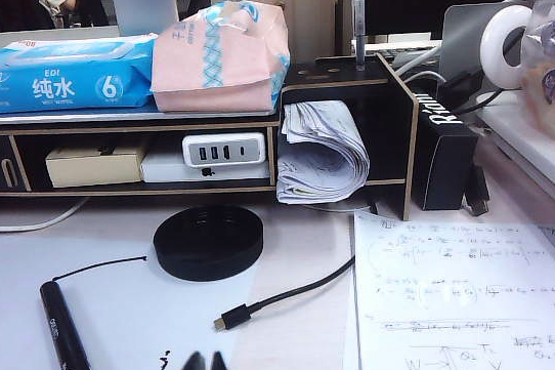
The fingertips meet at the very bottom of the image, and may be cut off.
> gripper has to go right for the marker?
No
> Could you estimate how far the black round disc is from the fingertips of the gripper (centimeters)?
Approximately 33cm
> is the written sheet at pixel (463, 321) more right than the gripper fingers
Yes
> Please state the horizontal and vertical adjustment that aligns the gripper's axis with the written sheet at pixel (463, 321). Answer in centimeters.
Right: 15cm, down: 18cm
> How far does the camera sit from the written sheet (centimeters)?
Approximately 33cm
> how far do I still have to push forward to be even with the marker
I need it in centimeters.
Approximately 14cm
